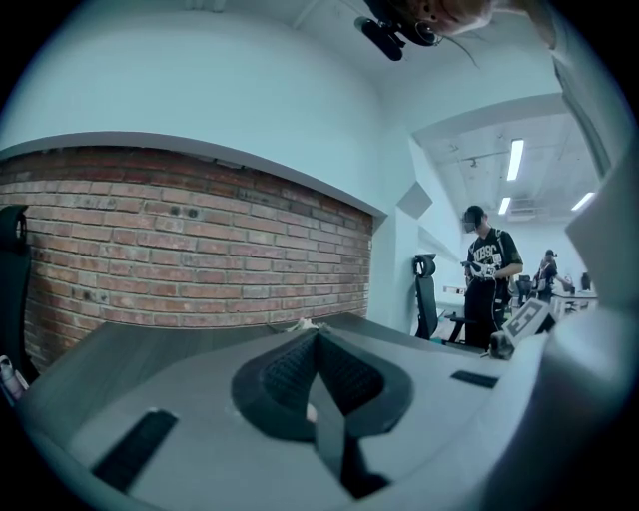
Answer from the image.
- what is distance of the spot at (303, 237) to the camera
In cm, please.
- 73.2 cm
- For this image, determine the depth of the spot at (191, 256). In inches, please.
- 18.0 in
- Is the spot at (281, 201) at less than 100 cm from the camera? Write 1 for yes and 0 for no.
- 1
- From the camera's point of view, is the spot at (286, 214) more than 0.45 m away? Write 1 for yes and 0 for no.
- 1
